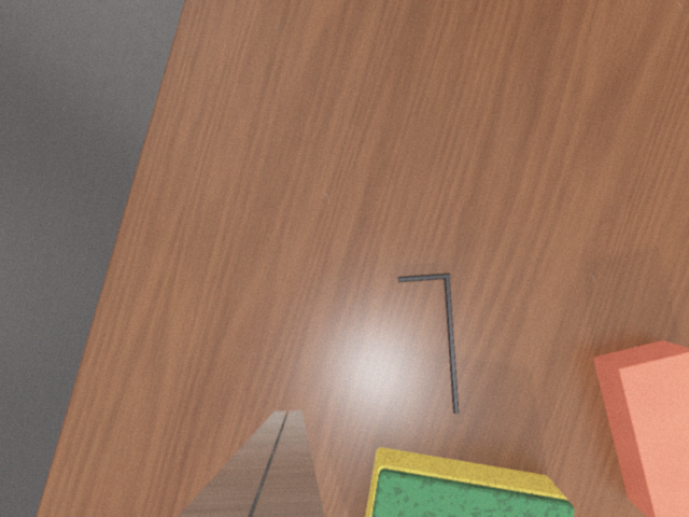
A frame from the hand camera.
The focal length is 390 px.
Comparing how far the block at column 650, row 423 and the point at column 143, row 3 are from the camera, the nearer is the block at column 650, row 423.
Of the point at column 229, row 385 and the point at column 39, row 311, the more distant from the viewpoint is the point at column 39, row 311.
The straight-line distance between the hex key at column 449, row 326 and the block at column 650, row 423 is 11.7 centimeters.
